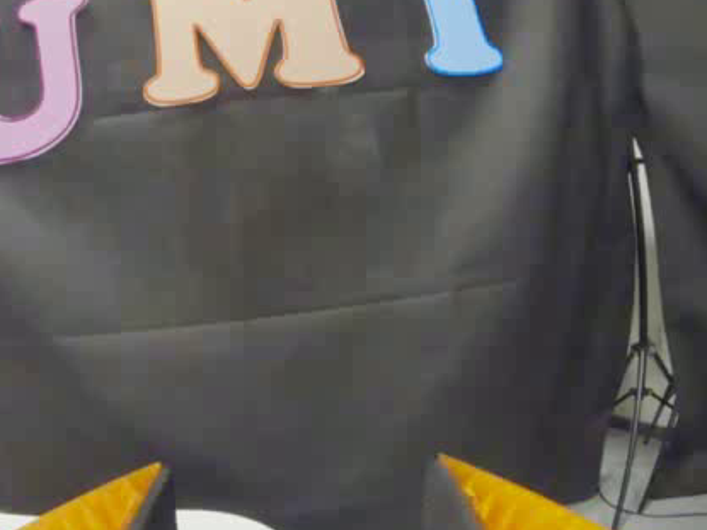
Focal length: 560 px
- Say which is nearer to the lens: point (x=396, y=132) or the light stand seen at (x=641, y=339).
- In this photo, of point (x=396, y=132) and the light stand seen at (x=641, y=339), the one closer to the camera is point (x=396, y=132).
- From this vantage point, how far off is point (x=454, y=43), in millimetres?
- Point (x=454, y=43) is at a depth of 934 mm.
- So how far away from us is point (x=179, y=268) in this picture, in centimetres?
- The distance between the lens and point (x=179, y=268) is 87.6 cm.
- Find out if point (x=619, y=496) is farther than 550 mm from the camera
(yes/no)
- yes
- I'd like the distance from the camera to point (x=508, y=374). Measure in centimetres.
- Looking through the camera, point (x=508, y=374) is about 96.0 cm away.
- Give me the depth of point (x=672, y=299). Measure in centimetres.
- Measured from the camera, point (x=672, y=299) is 103.8 cm away.
